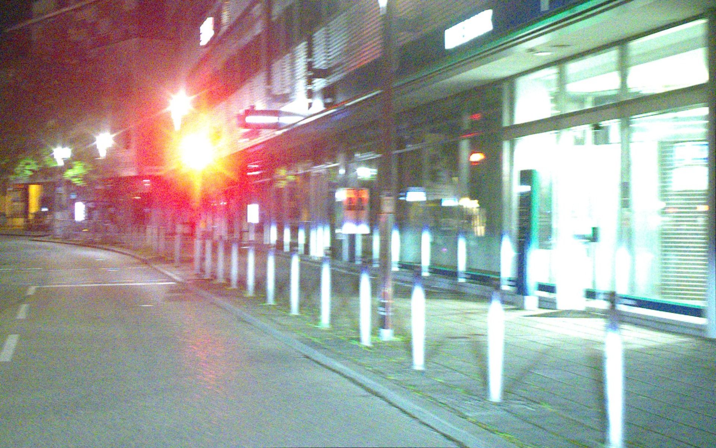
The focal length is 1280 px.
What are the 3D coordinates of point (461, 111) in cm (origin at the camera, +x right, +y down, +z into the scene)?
(210, -213, 2540)

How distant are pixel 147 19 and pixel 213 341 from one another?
6194cm

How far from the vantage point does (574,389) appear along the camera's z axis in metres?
10.0

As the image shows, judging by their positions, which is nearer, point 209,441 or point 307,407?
point 209,441

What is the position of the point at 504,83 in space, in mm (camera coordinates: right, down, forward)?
(2381, -2151, 20409)

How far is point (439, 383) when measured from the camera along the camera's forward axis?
1042cm

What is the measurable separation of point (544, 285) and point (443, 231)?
270 inches

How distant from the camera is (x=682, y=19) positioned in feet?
45.5

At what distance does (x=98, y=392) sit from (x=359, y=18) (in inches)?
562

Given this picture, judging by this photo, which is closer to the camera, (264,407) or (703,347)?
(264,407)

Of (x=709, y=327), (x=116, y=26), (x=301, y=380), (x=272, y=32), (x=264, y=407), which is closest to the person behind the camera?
(x=264, y=407)

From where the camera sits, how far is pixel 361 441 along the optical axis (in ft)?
27.6

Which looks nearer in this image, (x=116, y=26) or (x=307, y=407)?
(x=307, y=407)

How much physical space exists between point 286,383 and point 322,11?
15.9 m

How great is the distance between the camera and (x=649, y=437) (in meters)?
7.96

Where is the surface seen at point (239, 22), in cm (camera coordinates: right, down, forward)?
(-373, -629, 4123)

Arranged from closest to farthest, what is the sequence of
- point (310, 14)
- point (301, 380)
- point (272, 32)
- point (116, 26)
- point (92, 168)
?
point (301, 380), point (310, 14), point (272, 32), point (92, 168), point (116, 26)

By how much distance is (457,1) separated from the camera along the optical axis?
1814 cm

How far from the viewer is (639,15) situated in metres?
13.5

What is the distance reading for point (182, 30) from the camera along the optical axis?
62.5m

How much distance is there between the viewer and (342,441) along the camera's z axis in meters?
8.42

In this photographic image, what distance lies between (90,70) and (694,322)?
202 ft

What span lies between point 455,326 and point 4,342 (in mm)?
5373
